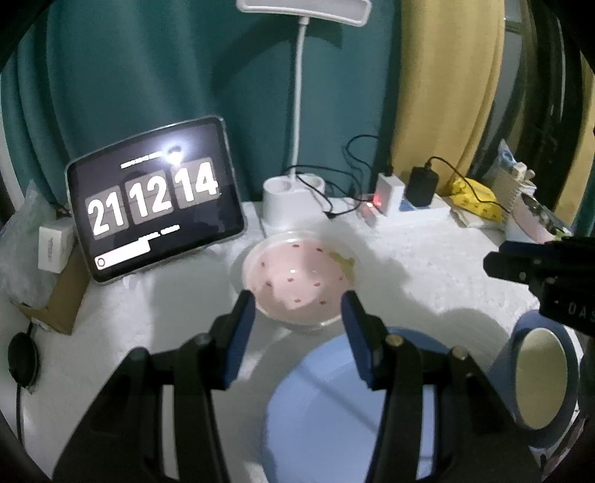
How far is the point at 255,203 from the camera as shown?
1.284 feet

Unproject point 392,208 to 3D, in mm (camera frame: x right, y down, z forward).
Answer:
(152, -48, 334)

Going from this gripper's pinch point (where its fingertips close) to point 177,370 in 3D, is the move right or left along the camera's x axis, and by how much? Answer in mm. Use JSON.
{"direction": "left", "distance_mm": 38}

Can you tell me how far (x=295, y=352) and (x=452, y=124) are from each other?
0.431 metres

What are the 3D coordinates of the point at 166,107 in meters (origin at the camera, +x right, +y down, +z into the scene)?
(-0.183, -0.187, 0.246)

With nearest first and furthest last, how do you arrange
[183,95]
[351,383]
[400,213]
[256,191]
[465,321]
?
[351,383]
[465,321]
[183,95]
[400,213]
[256,191]

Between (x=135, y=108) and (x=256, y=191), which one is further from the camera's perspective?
(x=256, y=191)

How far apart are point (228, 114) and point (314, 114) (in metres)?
0.128

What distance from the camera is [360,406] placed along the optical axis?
15.6 cm

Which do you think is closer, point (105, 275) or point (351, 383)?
point (351, 383)

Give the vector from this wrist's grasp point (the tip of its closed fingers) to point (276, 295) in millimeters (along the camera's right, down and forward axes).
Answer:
(-21, 30, 124)

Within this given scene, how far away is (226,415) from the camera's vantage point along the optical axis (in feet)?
0.497

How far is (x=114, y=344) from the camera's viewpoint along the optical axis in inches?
7.16

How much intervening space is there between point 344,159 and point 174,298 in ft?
1.078

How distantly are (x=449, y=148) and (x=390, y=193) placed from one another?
0.186 metres

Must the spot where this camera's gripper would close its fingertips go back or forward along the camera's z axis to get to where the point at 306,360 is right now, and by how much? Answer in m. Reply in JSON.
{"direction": "forward", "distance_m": 0.032}

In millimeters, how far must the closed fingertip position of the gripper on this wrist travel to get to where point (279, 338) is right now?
110

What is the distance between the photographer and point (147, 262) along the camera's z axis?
25.7 centimetres

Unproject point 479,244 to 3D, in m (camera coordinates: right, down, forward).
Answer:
(0.346, 0.009, 0.328)

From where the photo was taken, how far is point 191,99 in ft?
0.872

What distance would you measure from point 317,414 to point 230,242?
24.9 centimetres

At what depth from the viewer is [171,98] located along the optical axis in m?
0.244

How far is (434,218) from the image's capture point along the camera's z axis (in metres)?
0.374

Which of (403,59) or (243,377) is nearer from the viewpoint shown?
(243,377)

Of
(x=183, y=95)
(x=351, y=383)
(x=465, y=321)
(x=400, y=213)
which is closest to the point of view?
(x=351, y=383)

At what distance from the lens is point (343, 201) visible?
40.2cm

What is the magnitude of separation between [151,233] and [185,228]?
0.049 meters
